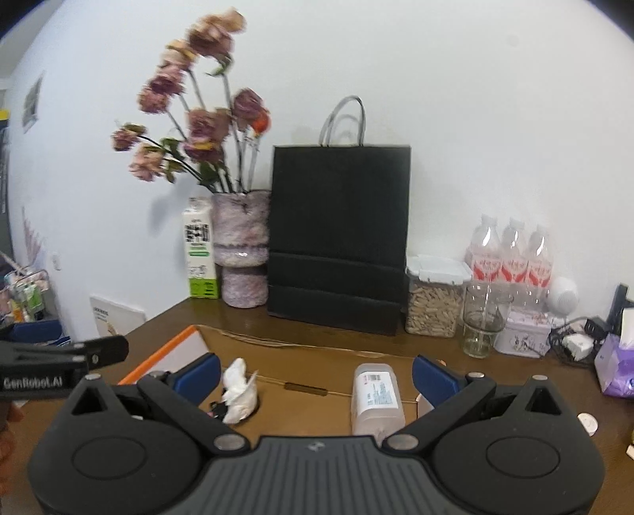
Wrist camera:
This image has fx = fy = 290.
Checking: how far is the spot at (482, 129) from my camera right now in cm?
44.9 centimetres

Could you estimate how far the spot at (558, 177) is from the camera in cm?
41.9 centimetres

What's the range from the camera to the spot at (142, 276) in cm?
86.3 centimetres

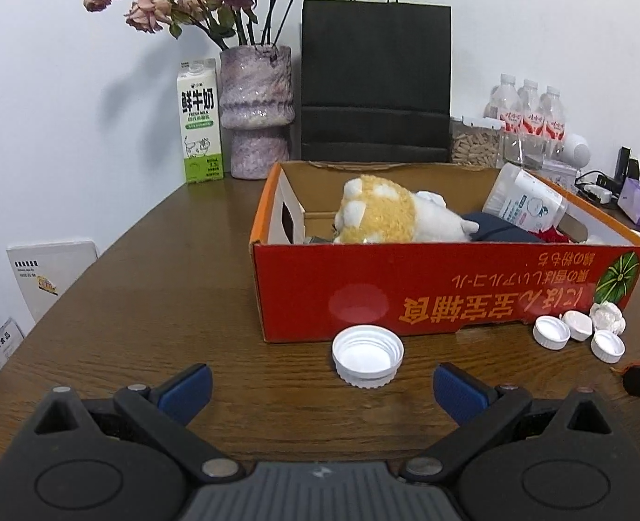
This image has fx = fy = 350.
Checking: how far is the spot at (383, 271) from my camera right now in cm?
19.5 centimetres

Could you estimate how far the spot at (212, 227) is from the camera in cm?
41.3 centimetres

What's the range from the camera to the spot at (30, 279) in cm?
84.4 centimetres

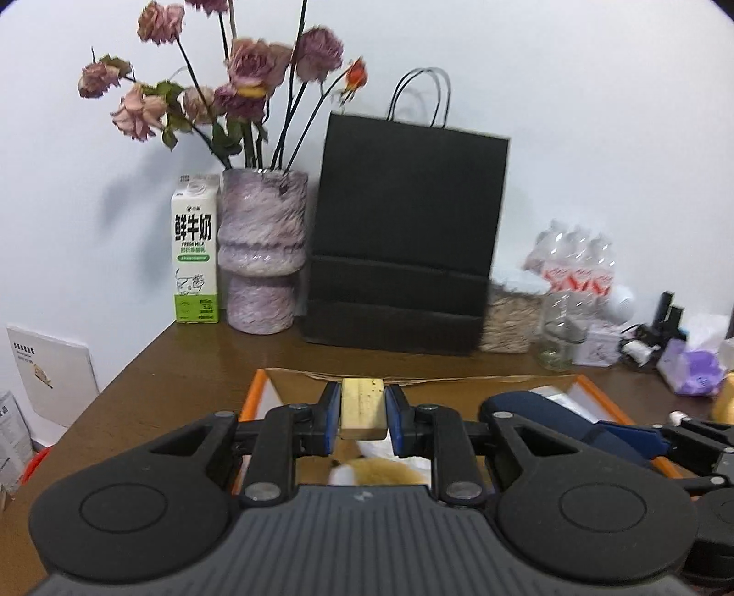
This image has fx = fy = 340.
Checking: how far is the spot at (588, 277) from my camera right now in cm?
54.3 centimetres

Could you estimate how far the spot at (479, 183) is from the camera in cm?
42.7 centimetres

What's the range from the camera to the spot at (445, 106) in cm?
48.9 centimetres

